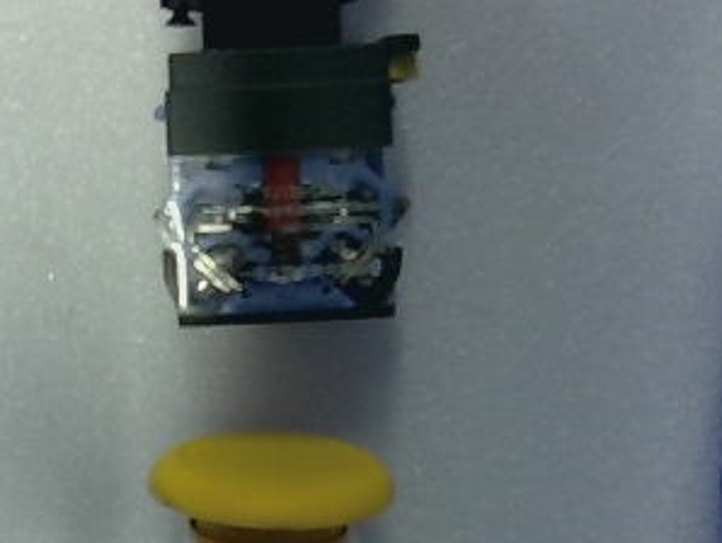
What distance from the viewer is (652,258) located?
0.198 meters

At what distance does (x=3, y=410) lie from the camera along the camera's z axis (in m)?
0.190

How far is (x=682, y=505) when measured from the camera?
0.661 ft

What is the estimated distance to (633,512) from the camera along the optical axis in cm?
20.1

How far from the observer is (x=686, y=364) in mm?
200

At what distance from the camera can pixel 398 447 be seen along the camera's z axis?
0.646ft

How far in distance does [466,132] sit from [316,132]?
41 millimetres

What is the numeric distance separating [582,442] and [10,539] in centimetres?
10.2

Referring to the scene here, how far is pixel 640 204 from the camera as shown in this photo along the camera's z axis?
0.198 metres

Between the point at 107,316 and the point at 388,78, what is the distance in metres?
0.065

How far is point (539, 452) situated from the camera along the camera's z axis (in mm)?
199

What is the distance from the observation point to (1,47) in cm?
18.6

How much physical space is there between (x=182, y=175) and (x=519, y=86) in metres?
0.064

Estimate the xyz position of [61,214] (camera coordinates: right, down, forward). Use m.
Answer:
(-0.051, -0.010, 0.189)

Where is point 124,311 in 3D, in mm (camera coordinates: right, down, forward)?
(-41, 7, 191)

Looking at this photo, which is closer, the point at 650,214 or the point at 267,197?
the point at 267,197

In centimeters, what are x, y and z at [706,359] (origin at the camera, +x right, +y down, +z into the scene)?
(5.9, 1.6, 20.0)

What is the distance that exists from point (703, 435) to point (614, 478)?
17 millimetres

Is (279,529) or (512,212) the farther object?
(512,212)

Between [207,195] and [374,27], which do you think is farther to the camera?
[374,27]

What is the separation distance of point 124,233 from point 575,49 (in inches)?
3.22
